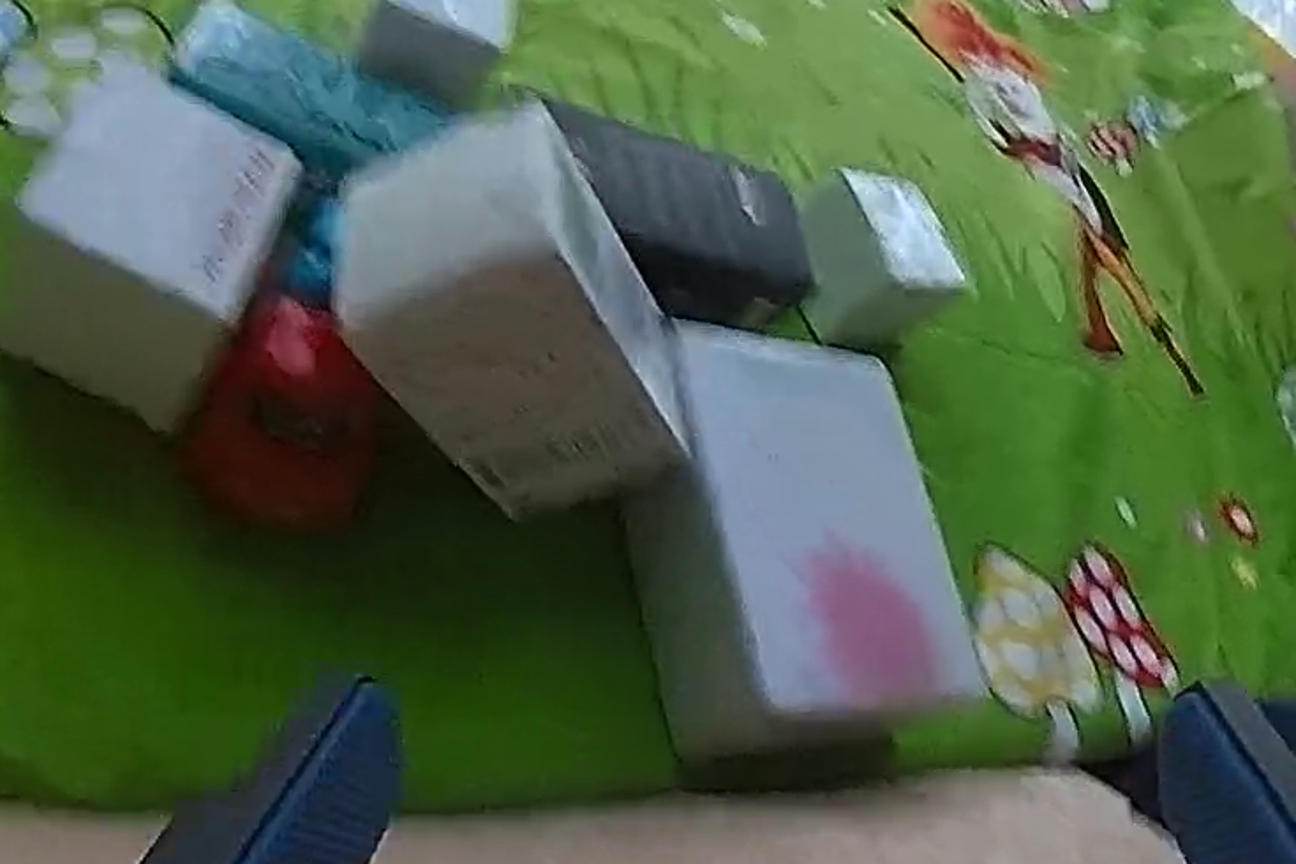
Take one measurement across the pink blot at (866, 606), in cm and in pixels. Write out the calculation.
Real size ~ 3.5 cm
Edge pixels: (846, 544), (896, 700)
Size in pixels = sqrt((896 - 846)**2 + (700 - 544)**2) = 164 px
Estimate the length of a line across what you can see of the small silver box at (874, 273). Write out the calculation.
Real size ~ 5.2 cm
Edge pixels: (818, 184), (909, 329)
Size in pixels = sqrt((909 - 818)**2 + (329 - 184)**2) = 171 px
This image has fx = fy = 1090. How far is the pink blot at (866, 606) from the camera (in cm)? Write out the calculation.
Depth = focal length * real size / size in pixels = 1090 * 3.5 / 164 = 23.3 cm
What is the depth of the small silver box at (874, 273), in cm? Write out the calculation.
Depth = focal length * real size / size in pixels = 1090 * 5.2 / 171 = 33.1 cm
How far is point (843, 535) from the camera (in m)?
0.23
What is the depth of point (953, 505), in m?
0.33
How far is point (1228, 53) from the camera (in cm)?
64.0
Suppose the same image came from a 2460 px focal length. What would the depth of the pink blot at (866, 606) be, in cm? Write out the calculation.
Depth = focal length * real size / size in pixels = 2460 * 3.5 / 164 = 52.5 cm
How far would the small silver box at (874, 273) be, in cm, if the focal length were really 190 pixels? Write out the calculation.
Depth = focal length * real size / size in pixels = 190 * 5.2 / 171 = 5.8 cm
